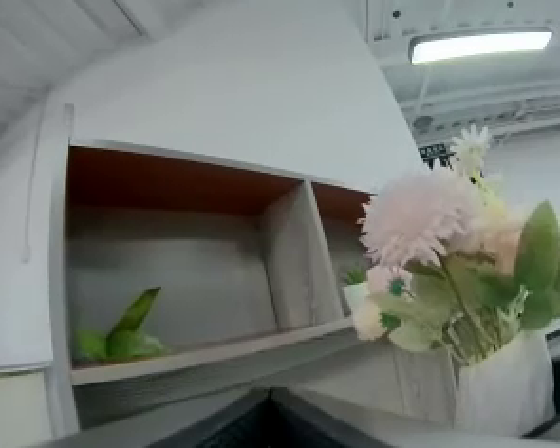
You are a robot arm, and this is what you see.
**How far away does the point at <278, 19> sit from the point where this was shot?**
approx. 1.30 m

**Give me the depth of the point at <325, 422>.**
approx. 0.07 m

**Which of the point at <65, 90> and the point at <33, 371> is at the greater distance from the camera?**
the point at <65, 90>

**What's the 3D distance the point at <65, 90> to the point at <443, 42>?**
approx. 2.52 m

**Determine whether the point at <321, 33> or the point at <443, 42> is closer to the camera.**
the point at <321, 33>

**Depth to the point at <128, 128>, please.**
approx. 1.29 m

